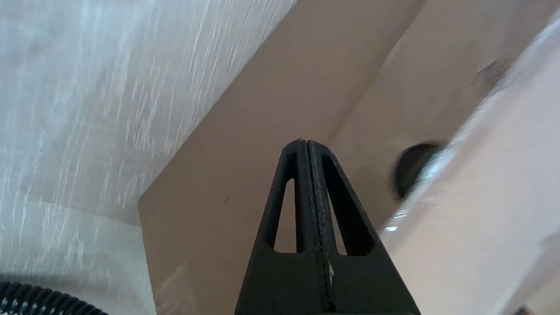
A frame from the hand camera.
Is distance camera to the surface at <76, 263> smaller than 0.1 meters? No
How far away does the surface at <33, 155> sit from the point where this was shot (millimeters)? 213 millimeters
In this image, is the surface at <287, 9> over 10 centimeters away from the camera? Yes
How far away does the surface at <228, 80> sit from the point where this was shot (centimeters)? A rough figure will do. 23 centimeters
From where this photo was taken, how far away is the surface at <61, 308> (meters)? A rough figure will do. 0.25 meters
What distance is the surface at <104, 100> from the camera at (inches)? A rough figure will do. 8 inches
